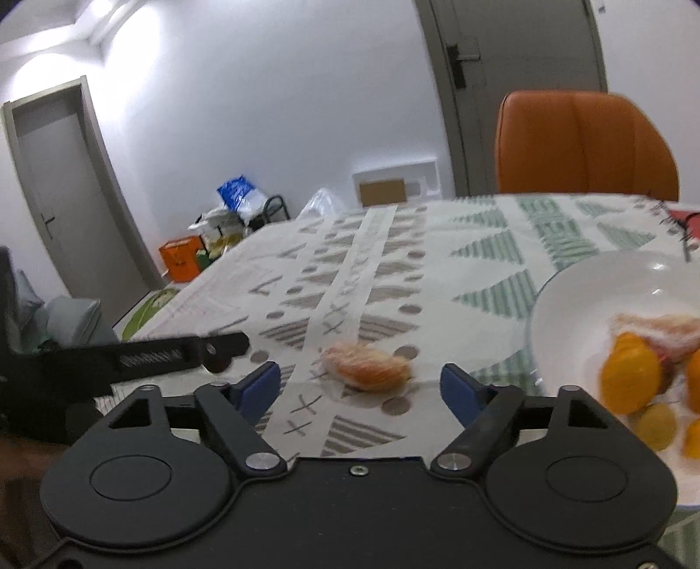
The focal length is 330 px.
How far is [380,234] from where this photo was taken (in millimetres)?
413

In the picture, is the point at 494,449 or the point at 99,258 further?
the point at 99,258

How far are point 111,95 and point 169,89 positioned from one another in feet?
2.598

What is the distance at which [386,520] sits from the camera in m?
0.042

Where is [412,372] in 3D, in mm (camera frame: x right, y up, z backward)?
(36, -56, -214)

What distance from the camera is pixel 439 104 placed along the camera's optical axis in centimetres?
137.3

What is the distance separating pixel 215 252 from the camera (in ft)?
6.608

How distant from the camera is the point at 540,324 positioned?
171mm

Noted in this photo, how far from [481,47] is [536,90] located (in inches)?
12.84

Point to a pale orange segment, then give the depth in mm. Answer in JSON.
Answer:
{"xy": [366, 365], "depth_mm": 210}

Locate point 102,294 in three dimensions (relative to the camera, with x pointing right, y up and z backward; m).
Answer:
(-2.065, -0.046, -2.015)

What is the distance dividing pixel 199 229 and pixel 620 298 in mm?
2136

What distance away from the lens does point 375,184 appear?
65.00 inches

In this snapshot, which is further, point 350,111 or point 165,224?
point 165,224

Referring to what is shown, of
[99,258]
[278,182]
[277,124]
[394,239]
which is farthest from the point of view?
[99,258]

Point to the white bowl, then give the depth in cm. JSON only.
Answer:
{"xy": [568, 298], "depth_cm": 19.2}

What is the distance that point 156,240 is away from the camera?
2402mm

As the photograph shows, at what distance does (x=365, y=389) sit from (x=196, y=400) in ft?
0.467

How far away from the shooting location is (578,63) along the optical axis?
100.5cm
